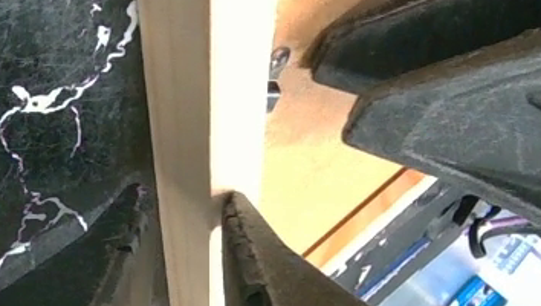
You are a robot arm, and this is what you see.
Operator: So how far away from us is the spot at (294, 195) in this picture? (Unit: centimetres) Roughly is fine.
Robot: 20
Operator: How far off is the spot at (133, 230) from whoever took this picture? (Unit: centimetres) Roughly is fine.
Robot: 12
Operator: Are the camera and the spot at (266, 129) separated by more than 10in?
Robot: no
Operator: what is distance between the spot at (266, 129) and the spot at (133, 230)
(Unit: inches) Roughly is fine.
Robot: 2
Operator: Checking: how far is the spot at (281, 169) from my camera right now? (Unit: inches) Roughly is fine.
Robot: 7
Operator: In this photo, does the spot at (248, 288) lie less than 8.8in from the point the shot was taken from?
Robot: yes
